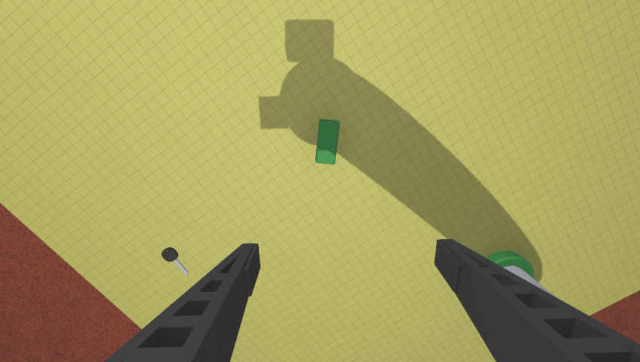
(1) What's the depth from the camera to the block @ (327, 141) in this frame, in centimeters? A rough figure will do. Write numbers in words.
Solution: Thirty-eight centimetres
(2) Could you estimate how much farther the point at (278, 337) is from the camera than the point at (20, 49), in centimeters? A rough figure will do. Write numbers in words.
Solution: Fifteen centimetres
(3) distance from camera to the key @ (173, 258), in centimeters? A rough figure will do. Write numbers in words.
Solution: Forty-five centimetres
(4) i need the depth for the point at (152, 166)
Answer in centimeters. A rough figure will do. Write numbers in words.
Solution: Forty-one centimetres
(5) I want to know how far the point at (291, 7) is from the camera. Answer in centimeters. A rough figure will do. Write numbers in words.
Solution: Thirty-six centimetres
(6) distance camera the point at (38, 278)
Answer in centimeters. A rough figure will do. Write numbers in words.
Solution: One hundred twenty-one centimetres
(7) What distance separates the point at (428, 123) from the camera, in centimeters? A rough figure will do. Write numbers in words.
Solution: Forty-one centimetres
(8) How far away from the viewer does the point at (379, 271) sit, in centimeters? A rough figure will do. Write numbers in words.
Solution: Forty-eight centimetres
